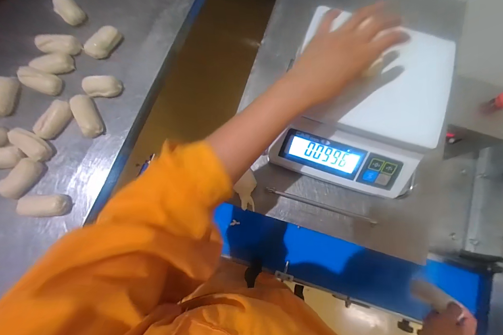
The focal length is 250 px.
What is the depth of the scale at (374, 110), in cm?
41.7
